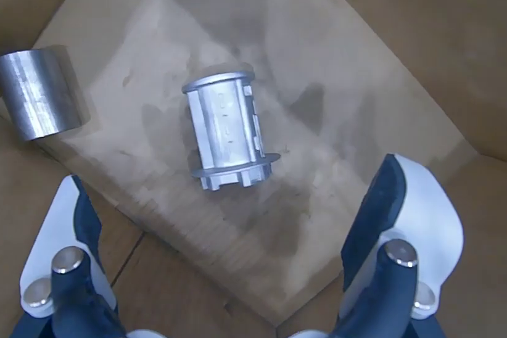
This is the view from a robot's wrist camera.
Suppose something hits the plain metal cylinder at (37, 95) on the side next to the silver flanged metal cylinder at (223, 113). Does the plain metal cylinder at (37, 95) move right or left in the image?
left
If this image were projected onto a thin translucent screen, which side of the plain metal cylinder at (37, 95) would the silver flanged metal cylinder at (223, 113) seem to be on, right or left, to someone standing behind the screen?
left
